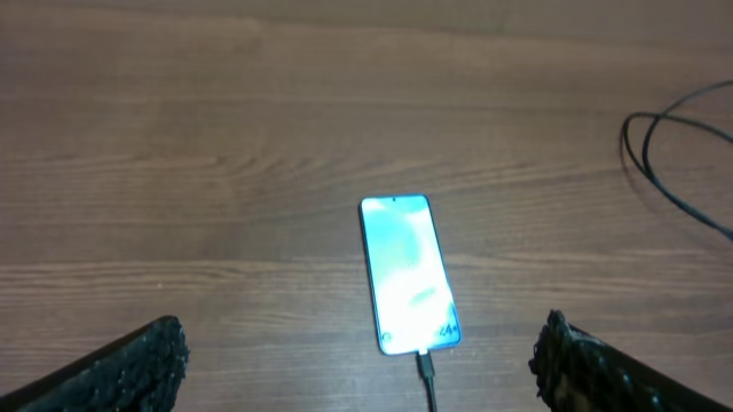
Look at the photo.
(1) How far does the hand need to go straight ahead to be even with the phone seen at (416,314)?
A. 3.8 inches
B. 7.5 inches
Solution: B.
(2) Is the phone rightward of where the gripper currently is?
A. No
B. Yes
Solution: B.
